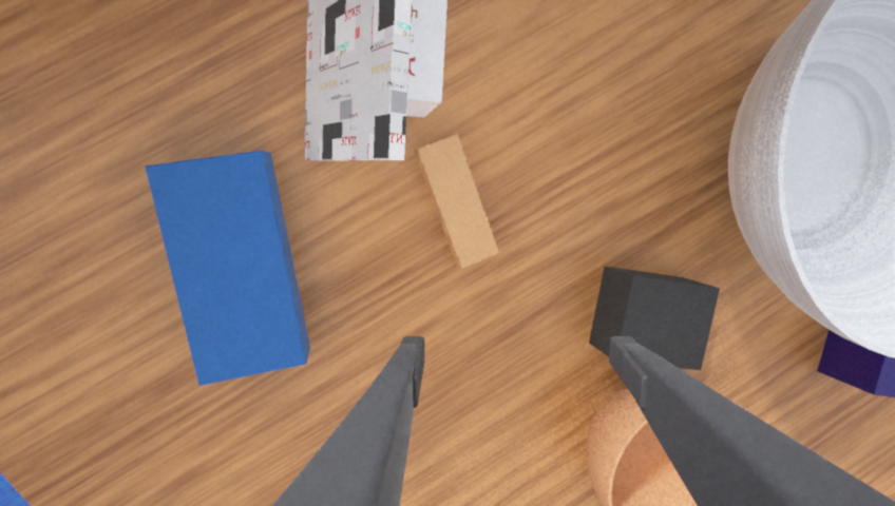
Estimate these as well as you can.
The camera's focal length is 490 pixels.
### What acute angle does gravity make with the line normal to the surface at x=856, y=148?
2 deg.

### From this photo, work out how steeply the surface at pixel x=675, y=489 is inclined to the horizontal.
67 deg.

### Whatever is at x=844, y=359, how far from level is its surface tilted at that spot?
90 deg.

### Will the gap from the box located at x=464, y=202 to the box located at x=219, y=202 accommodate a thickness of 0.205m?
No.

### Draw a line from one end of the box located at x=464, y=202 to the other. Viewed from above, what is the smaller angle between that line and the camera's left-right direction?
69 deg.

